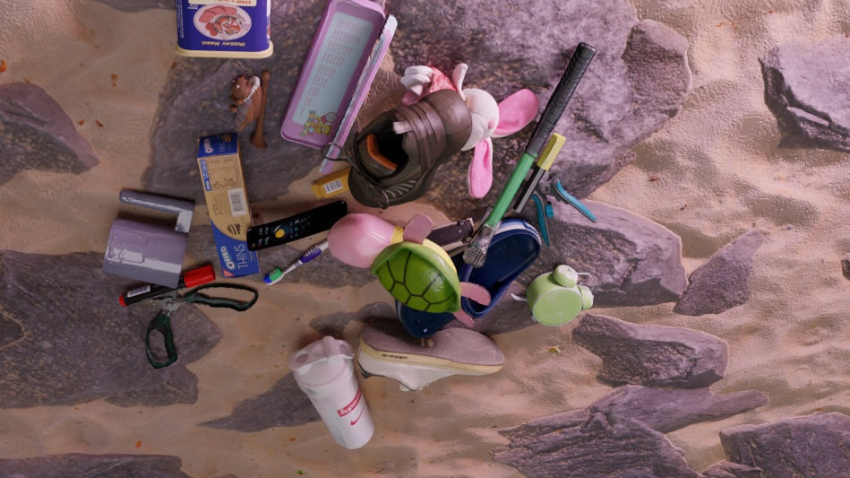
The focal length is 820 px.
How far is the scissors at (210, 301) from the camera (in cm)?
126.2
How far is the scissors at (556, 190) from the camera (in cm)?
118.5
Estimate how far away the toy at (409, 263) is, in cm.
113.2
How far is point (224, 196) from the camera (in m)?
1.10
